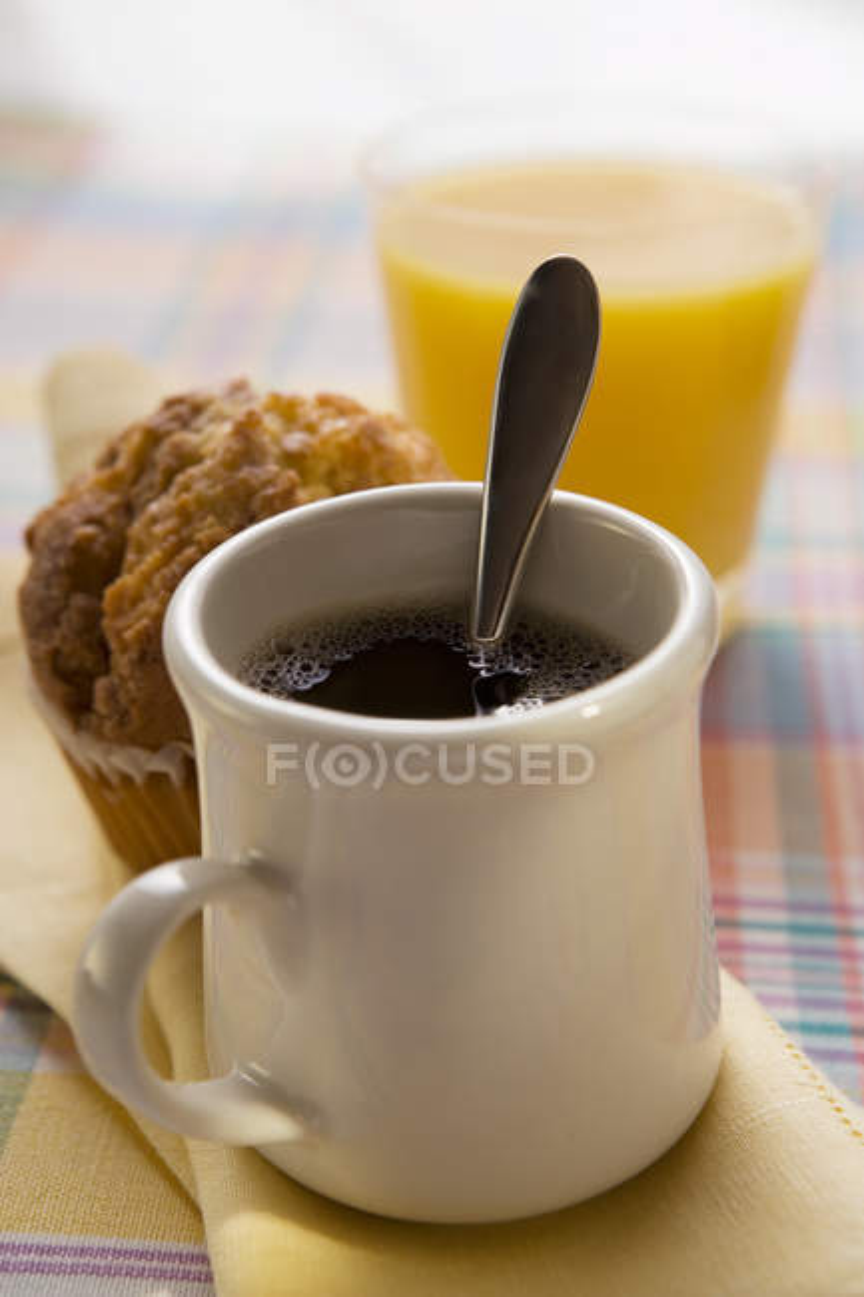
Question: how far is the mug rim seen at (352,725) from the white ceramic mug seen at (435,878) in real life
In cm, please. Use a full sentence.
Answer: The straight-line distance between the white ceramic mug seen at (435,878) and the mug rim seen at (352,725) is 2.4 centimeters.

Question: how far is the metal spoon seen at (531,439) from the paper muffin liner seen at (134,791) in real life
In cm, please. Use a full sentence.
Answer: The straight-line distance between the paper muffin liner seen at (134,791) and the metal spoon seen at (531,439) is 10.2 centimeters.

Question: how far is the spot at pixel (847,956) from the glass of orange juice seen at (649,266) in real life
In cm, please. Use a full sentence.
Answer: The straight-line distance between the glass of orange juice seen at (649,266) and the spot at pixel (847,956) is 15.6 centimeters.

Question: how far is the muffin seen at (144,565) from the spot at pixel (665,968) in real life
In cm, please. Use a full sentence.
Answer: The straight-line distance between the spot at pixel (665,968) and the muffin seen at (144,565) is 12.0 centimeters.

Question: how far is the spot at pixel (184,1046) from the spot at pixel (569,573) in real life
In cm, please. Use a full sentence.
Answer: The straight-line distance between the spot at pixel (569,573) and the spot at pixel (184,1046) is 9.9 centimeters.

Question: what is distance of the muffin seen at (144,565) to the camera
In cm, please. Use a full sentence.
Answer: Seen from the camera, the muffin seen at (144,565) lies at a depth of 41.2 centimeters.

